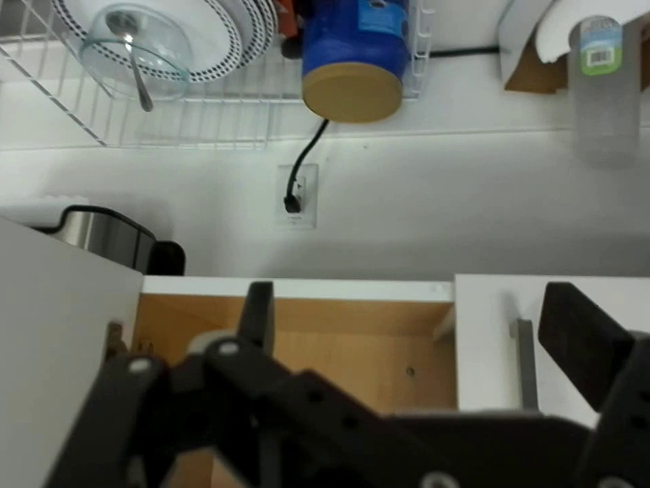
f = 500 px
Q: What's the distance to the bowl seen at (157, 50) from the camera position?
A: Around 28.5 inches.
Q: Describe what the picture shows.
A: A dark gripper is in front of a white cabinet with a wood-coloured interior, with a wall outlet above it and a white wire rack holding plates and a glass dish at the top.
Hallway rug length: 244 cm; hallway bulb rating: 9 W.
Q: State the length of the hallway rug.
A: The hallway rug is 244 cm long.
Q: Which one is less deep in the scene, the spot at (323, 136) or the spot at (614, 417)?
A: The spot at (614, 417).
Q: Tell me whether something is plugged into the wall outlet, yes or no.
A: Yes, a black plug.
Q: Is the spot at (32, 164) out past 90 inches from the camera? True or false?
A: False.
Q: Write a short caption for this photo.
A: A robot gripper hovers in front of an open white cabinet below a kitchen dish rack.
